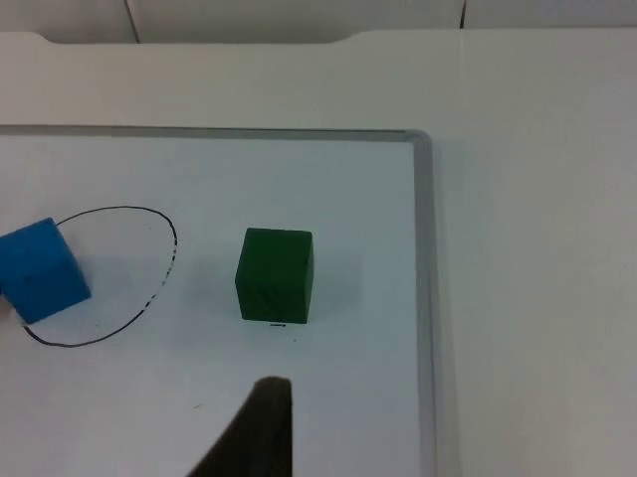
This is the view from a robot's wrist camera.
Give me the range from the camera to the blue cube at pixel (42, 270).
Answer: 43.0 centimetres
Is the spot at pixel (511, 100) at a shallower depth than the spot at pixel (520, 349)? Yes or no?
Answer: no
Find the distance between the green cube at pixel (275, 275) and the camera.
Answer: 41.2 centimetres
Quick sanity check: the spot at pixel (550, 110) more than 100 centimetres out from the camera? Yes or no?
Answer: no
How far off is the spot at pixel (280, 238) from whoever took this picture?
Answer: 43.3 centimetres
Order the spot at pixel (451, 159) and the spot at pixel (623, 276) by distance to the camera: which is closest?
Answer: the spot at pixel (623, 276)
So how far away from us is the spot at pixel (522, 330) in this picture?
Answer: 43.5 centimetres
